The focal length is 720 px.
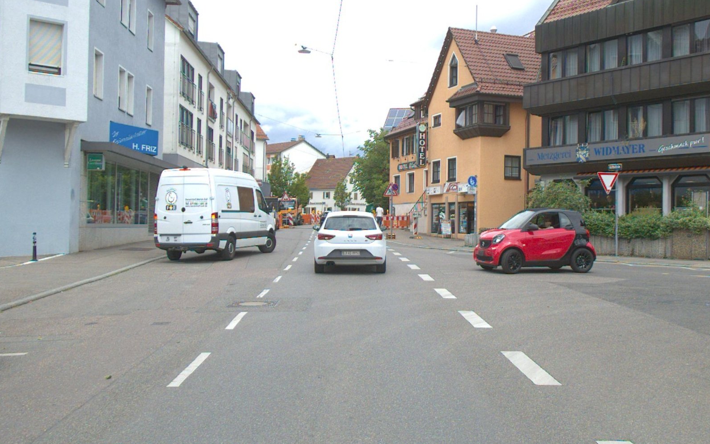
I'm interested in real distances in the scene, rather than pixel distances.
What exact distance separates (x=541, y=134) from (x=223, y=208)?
2442 centimetres

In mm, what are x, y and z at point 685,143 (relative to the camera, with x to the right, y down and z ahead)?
(12579, -2829, 27040)

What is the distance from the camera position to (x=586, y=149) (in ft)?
100

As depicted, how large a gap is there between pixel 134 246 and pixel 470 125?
67.1 ft

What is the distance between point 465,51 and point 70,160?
990 inches

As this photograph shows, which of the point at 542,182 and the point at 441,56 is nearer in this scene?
the point at 542,182

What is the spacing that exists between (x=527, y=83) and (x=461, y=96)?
151 inches

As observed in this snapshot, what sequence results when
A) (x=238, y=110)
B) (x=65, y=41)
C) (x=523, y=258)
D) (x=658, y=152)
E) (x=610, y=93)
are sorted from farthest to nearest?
(x=238, y=110) → (x=610, y=93) → (x=658, y=152) → (x=65, y=41) → (x=523, y=258)

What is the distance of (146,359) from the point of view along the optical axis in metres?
7.64

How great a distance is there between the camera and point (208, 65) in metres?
50.3

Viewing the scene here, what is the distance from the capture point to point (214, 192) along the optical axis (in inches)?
817

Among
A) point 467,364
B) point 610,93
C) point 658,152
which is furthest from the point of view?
point 610,93

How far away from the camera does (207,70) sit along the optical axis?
1989 inches

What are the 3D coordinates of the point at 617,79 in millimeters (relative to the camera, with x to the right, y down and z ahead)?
(10862, -5591, 29434)

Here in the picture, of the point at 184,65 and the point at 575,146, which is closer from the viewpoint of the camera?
the point at 575,146

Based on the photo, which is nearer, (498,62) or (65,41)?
(65,41)

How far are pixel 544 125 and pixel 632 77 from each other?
528 centimetres

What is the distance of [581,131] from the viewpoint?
3148 centimetres

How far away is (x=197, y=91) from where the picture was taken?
47.1 m

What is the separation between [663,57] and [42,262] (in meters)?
24.0

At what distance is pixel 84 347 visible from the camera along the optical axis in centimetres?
852

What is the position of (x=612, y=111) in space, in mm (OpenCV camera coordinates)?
(11081, -4549, 30692)

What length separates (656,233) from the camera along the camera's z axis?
24520 millimetres
